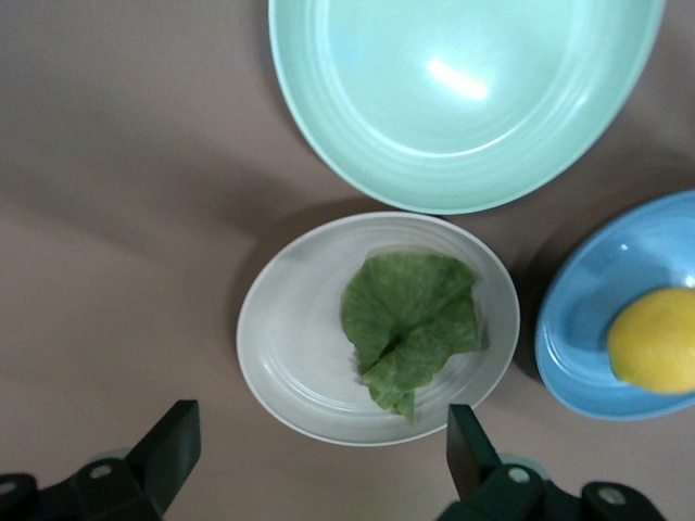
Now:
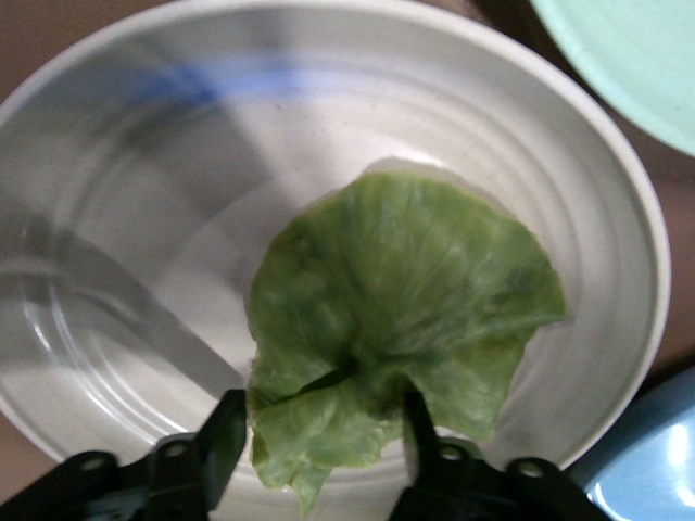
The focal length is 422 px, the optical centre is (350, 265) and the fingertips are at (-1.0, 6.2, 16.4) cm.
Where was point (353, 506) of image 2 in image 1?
[431, 416]
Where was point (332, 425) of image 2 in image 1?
[399, 367]
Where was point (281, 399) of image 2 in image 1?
[373, 364]
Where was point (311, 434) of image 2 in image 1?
[391, 374]
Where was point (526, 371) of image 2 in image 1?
[480, 308]
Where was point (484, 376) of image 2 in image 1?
[455, 318]
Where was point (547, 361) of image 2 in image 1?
[485, 300]
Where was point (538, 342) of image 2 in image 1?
[475, 293]
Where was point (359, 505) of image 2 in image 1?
[434, 414]
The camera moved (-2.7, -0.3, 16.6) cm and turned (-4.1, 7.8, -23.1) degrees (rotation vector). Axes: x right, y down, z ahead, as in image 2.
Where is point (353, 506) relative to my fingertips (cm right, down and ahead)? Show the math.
In image 1: (431, 416)
Lens distortion: small
With the camera's turn undone = (431, 416) rotated by (4.1, -7.8, 23.1) degrees = (315, 390)
Shift in y = 390 − 506 = -116 px
Pixels from centre = 390 − 265 = 125 px
Depth = (focal length × move down − pixels from centre × move ahead) / shift = (422 × (-0.3) − 125 × 16.6) / (-116) = (-126.6 − 2075) / (-116) = -2201.6 / (-116) = 19.0 cm
Right of the camera = (x − centre x) × depth / focal length = (353 − 350) × 19.0 / 422 = 0.1 cm
Down from the camera = (y − centre y) × depth / focal length = (506 − 265) × 19.0 / 422 = 10.9 cm
Offset = (right, down, depth) − fingertips = (0.1, 10.9, 19.0) − (-1.0, 6.2, 16.4) = (1.1, 4.7, 2.6) cm
Between the fingers? no
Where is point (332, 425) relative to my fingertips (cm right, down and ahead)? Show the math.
In image 1: (399, 367)
Lens distortion: small
With the camera's turn undone = (399, 367) rotated by (4.1, -7.8, 23.1) degrees = (305, 336)
Shift in y = 336 − 425 = -89 px
Pixels from centre = 336 − 265 = 71 px
Depth = (focal length × move down − pixels from centre × move ahead) / shift = (422 × (-0.3) − 71 × 16.6) / (-89) = (-126.6 − 1178.6) / (-89) = -1305.2 / (-89) = 14.7 cm
Right of the camera = (x − centre x) × depth / focal length = (332 − 350) × 14.7 / 422 = -0.6 cm
Down from the camera = (y − centre y) × depth / focal length = (425 − 265) × 14.7 / 422 = 5.6 cm
Offset = (right, down, depth) − fingertips = (-0.6, 5.6, 14.7) − (-1.0, 6.2, 16.4) = (0.4, -0.6, -1.7) cm
Between the fingers? yes
